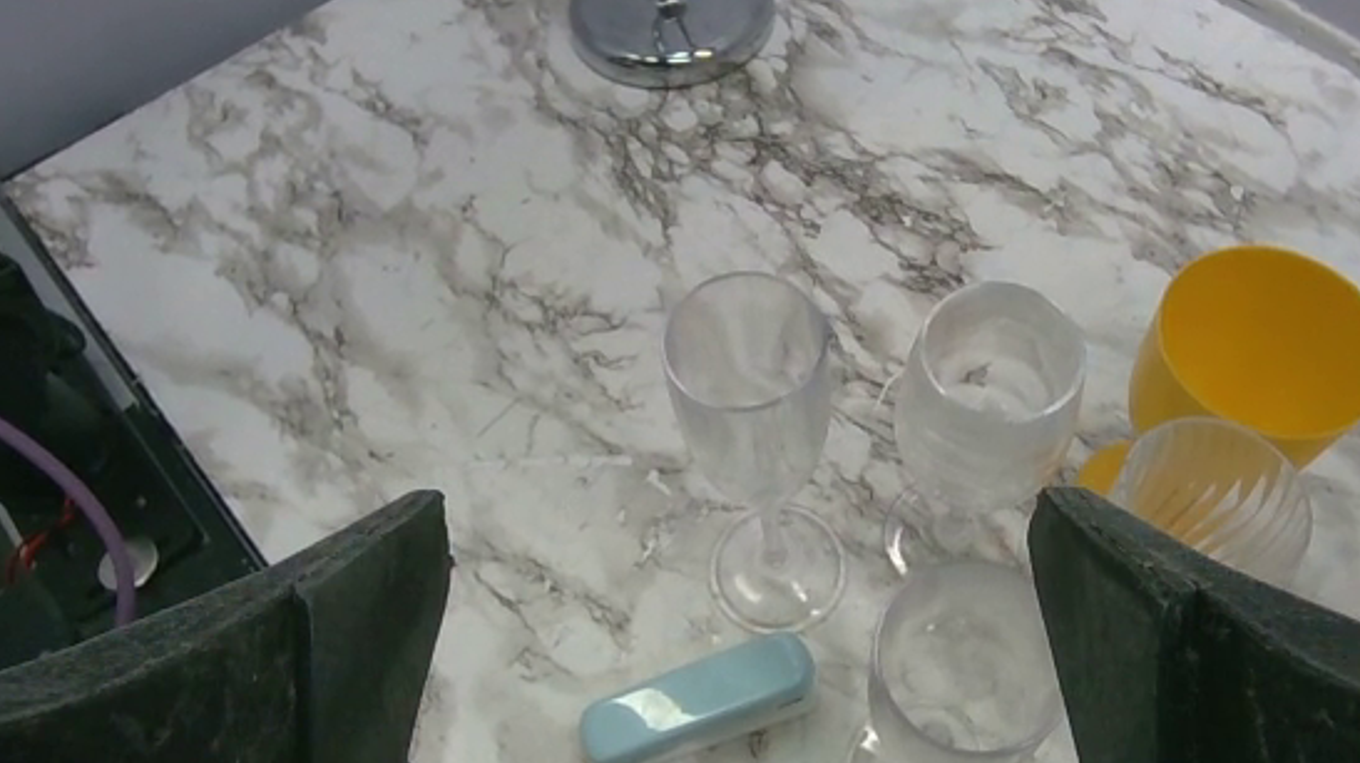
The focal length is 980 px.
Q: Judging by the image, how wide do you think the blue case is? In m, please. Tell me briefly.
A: About 0.036 m across.
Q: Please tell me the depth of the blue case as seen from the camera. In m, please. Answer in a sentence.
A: The depth is 0.414 m.
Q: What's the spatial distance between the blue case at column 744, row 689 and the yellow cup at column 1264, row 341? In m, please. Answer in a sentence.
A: It's about 0.255 m.
